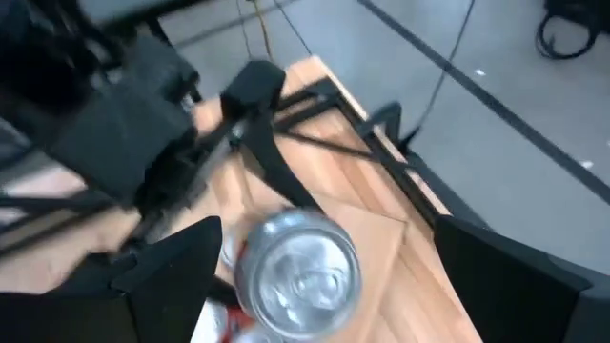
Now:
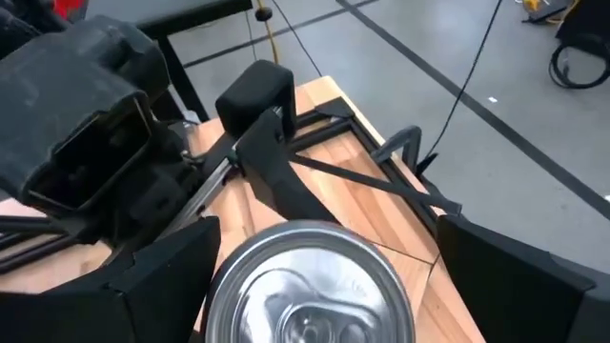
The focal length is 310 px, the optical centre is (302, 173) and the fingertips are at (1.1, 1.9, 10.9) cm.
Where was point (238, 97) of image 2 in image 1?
[240, 95]
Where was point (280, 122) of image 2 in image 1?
[268, 104]
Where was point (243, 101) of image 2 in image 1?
[245, 99]
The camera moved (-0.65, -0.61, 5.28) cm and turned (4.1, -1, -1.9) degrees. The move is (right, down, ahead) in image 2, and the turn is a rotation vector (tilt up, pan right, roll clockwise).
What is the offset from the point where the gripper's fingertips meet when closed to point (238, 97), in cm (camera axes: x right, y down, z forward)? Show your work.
Match in image 1: (240, 95)
Lens distortion: small, but the parallax is too slight for a reliable depth
Depth by eye ≈ 15.3 cm
Right of the camera = (x − centre x) × depth / focal length = (238 − 302) × 15.3 / 310 = -3.2 cm
Down from the camera = (y − centre y) × depth / focal length = (97 − 173) × 15.3 / 310 = -3.8 cm
From the fingertips = (right, down, depth) − fingertips = (-3.2, -3.8, 15.3) − (1.1, 1.9, 10.9) = (-4.3, -5.7, 4.4) cm
Between the fingers? no
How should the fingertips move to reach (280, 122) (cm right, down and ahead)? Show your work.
Match in image 1: (268, 104)
Lens distortion: small
Corrected for the turn = (268, 104) rotated by (-4.1, 1, 1.9) degrees = (276, 126)
Parallax in x = 276 − 280 = -4 px, too small to triangulate
Depth by eye ≈ 15.9 cm
Right of the camera = (x − centre x) × depth / focal length = (280 − 302) × 15.9 / 310 = -1.1 cm
Down from the camera = (y − centre y) × depth / focal length = (122 − 173) × 15.9 / 310 = -2.6 cm
From the fingertips = (right, down, depth) − fingertips = (-1.1, -2.6, 15.9) − (1.1, 1.9, 10.9) = (-2.2, -4.5, 5.0) cm
Between the fingers? no
